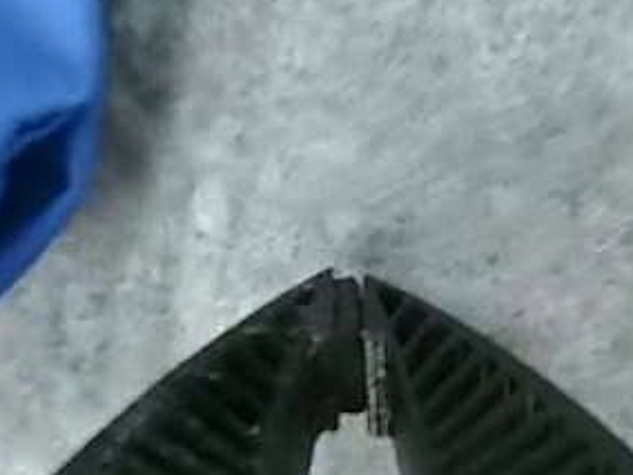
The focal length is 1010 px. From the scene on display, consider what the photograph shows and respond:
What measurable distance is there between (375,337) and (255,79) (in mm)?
34

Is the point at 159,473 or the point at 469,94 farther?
the point at 469,94

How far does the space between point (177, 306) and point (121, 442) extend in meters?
0.03

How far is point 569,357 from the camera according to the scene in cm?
13.5

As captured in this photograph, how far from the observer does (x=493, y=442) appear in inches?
3.98

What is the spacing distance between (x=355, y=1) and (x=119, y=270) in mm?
44

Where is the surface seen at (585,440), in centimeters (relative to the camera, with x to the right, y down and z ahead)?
(2.7, 2.0, 10.0)

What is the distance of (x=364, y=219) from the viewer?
0.13 meters

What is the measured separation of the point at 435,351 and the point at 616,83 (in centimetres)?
4.0

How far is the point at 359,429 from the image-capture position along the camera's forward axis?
0.453 ft

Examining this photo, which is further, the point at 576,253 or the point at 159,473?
the point at 576,253

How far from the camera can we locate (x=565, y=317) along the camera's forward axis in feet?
0.44

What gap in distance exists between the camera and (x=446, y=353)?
11.4 cm

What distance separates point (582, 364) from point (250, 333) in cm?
4.8

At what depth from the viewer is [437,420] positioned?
10.5 centimetres

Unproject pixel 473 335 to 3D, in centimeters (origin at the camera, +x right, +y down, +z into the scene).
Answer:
(1.8, 1.1, 11.6)

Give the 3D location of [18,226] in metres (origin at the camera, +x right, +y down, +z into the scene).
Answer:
(-0.032, -0.001, 0.114)

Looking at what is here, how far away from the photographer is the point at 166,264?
0.424 feet

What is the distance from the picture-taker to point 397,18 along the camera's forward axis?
119 mm

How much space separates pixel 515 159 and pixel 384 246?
0.02 m
